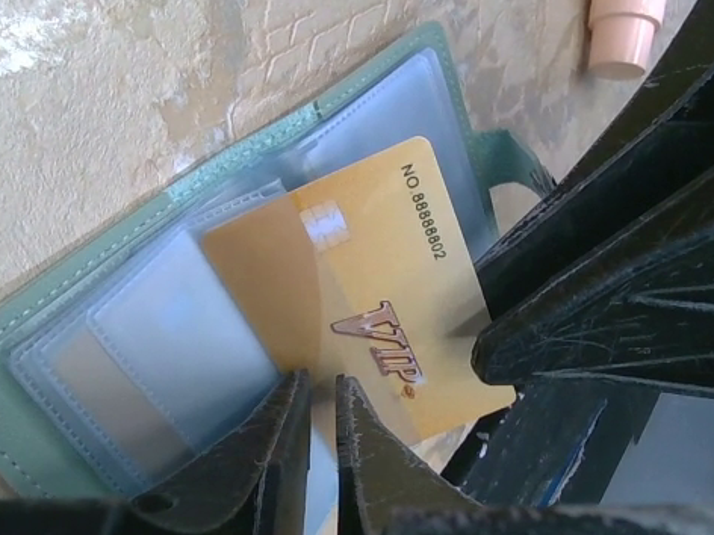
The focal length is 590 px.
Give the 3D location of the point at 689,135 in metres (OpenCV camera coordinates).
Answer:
(0.073, -0.029, 0.131)

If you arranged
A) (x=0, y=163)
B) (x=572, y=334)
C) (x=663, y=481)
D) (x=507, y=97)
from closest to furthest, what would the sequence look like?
(x=0, y=163)
(x=572, y=334)
(x=507, y=97)
(x=663, y=481)

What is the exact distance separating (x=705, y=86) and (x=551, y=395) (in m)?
0.172

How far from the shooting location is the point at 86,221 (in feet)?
0.383

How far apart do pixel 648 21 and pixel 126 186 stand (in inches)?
9.43

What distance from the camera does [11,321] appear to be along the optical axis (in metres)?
0.107

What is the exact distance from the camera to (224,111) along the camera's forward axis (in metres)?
0.139

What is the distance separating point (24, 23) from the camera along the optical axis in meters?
0.107

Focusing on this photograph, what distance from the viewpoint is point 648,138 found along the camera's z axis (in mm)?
133

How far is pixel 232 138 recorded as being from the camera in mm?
140

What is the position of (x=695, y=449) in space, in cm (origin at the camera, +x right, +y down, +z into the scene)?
(26.8, 14.5, 46.0)

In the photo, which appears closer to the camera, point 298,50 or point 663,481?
point 298,50

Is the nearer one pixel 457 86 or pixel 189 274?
pixel 189 274

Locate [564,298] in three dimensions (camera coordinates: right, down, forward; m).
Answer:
(0.045, 0.007, 0.126)

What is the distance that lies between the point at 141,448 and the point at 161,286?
0.035 metres

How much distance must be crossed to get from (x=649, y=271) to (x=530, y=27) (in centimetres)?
14.9

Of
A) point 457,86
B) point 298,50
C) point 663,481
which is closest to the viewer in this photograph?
point 298,50

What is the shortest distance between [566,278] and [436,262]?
31 mm

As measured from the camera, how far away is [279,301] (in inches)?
5.56

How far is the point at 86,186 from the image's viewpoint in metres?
0.117

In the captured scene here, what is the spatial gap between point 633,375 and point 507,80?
134 millimetres

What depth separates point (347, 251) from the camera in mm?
140

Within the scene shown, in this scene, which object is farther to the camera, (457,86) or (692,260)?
(457,86)
